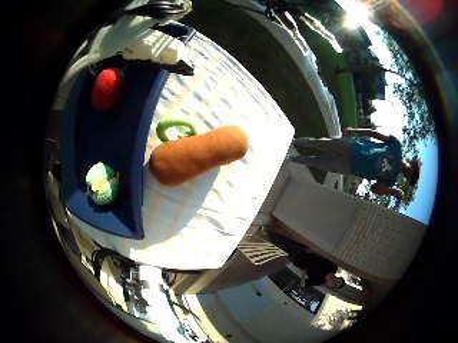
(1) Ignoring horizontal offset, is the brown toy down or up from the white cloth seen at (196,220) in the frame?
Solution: up
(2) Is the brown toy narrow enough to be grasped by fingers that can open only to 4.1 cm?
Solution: no
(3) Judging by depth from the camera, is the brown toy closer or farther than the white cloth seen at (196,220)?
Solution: closer
